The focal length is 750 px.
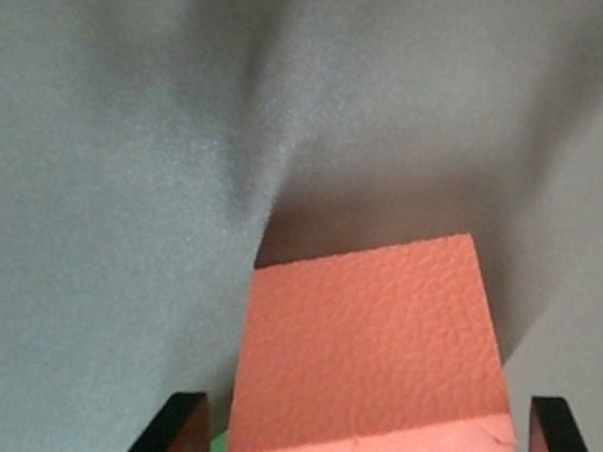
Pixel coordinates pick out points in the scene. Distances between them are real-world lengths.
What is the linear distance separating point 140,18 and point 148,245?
6.1 cm

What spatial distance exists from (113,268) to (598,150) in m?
0.128

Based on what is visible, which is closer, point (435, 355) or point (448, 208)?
point (435, 355)

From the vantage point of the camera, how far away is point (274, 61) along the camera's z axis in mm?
169

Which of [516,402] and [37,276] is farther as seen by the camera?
[516,402]

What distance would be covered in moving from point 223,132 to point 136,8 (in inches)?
1.34

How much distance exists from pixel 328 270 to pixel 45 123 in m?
0.074

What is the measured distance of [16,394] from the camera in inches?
9.27

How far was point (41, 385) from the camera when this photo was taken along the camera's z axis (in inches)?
9.17

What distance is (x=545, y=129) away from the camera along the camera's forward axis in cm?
17.5

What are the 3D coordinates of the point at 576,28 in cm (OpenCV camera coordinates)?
(6.2, -4.5, 16.0)

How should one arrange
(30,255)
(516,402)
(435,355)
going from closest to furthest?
(435,355), (30,255), (516,402)

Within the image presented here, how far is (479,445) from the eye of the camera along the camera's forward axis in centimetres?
14.6

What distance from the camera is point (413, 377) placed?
0.153m

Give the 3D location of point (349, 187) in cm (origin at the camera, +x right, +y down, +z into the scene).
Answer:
(1.2, -1.0, 18.8)

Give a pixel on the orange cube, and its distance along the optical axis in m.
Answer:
[379,441], 0.147 m

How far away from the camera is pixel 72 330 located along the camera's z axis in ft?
0.720

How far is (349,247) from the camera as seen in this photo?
199 millimetres
